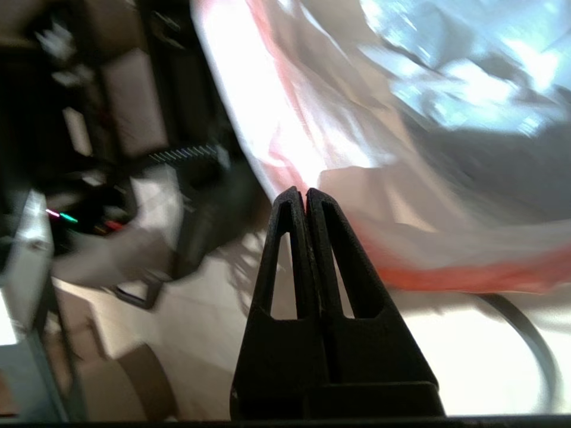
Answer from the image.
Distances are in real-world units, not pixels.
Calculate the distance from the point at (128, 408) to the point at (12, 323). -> Roughly 926 mm
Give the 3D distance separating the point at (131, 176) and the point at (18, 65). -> Roughly 147 mm
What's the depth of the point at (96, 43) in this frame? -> Roughly 418 mm
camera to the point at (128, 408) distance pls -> Roughly 1080 mm
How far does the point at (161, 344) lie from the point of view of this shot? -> Roughly 1114 mm
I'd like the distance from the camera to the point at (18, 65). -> Roughly 366 mm
